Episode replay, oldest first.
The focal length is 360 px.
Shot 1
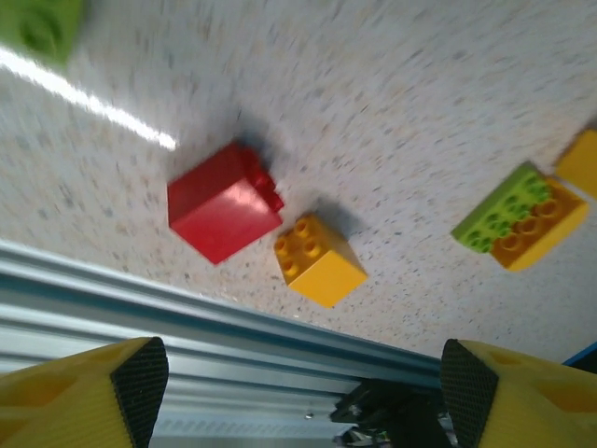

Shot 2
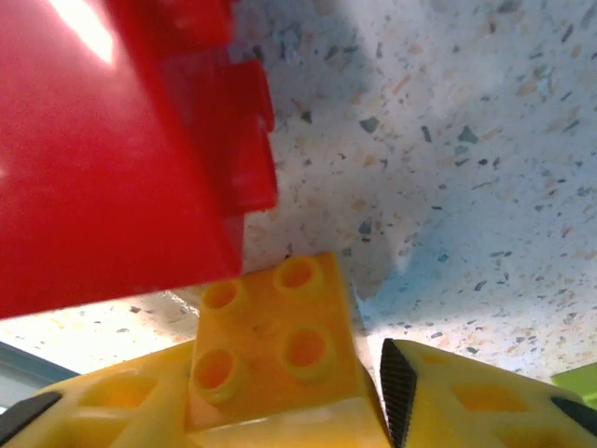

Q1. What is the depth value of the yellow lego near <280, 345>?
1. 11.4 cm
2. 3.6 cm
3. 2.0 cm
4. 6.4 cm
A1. 4.

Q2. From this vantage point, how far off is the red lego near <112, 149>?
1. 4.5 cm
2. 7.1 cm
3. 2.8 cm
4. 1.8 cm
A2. 3.

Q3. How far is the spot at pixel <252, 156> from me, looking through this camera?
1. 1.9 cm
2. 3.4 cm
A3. 2.

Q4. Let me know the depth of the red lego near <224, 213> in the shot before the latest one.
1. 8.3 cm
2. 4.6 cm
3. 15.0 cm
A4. 3.

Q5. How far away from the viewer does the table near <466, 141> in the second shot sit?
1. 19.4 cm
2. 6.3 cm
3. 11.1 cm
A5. 2.

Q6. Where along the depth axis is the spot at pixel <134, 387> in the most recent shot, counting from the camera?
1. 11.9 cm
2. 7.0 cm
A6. 2.

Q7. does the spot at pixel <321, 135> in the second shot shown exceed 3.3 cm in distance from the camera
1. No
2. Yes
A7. 2.

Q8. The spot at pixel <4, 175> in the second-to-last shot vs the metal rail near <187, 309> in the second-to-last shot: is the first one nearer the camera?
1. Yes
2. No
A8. 1.

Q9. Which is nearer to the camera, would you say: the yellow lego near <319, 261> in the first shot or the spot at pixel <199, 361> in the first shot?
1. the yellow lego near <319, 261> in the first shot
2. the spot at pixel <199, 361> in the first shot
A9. 1.

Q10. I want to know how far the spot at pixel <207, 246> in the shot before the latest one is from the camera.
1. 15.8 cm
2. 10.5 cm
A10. 1.

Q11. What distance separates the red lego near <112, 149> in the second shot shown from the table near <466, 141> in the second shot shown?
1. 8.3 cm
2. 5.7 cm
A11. 2.

